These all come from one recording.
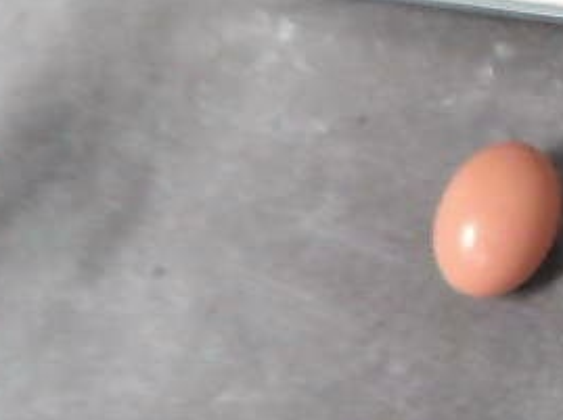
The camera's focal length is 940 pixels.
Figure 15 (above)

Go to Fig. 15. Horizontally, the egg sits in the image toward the right.
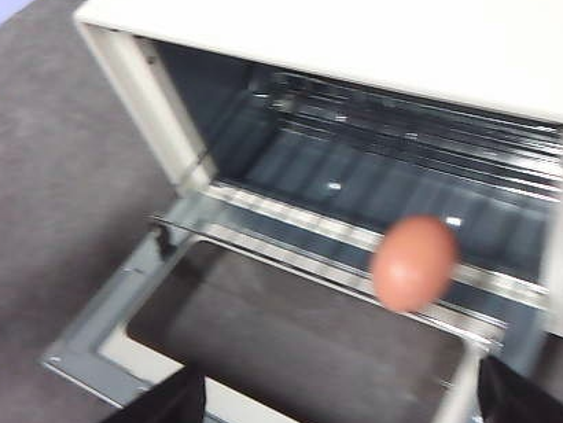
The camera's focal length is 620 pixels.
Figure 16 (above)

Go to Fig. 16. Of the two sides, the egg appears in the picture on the right.
